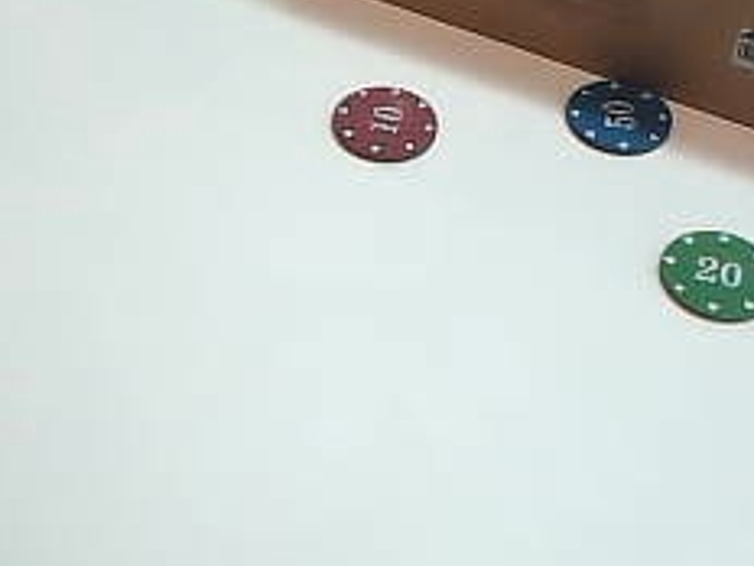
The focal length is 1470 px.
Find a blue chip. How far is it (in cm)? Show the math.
Pixel: (615, 118)
Edge pixels: (567, 117), (671, 117)
Apparent span = 671 - 567 = 104 px
Actual span ≈ 3.8 cm
Depth = focal length * actual span / apparent span = 1470 * 3.8 / 104 = 53.7 cm
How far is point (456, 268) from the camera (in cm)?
49.1
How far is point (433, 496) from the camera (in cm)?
42.9
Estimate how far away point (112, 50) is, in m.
0.56
